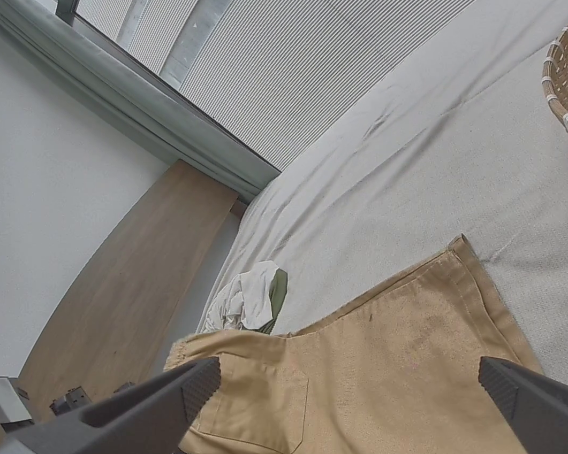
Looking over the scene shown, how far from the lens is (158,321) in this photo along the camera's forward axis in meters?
1.014

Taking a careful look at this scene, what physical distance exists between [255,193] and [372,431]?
4.603 ft

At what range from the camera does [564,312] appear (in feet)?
0.427

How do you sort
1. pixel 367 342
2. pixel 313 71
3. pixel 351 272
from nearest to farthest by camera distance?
pixel 367 342, pixel 351 272, pixel 313 71

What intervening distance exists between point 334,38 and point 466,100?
34.62 inches

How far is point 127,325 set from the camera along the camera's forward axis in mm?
947

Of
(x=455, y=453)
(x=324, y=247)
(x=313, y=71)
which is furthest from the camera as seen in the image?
(x=313, y=71)

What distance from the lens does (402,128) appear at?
536mm

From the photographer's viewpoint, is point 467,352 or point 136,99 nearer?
point 467,352

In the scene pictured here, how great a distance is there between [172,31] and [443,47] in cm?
132.2

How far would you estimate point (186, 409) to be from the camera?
0.077 m

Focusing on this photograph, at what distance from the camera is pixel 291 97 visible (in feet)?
4.078

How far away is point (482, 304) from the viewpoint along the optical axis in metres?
0.194

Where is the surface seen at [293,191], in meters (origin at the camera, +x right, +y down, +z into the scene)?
(0.031, -0.122, 0.958)

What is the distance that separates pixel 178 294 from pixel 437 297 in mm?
1064

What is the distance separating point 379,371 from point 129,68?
1625 millimetres

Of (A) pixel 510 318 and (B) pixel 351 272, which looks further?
(B) pixel 351 272

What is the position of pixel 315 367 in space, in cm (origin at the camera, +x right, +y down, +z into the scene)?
(3.7, 19.4, 35.8)

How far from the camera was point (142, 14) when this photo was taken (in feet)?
3.980

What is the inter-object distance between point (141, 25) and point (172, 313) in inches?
57.39

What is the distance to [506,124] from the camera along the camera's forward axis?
277 mm

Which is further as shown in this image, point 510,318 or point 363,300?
point 363,300

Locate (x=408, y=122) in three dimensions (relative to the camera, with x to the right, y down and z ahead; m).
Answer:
(0.258, -0.225, 0.524)
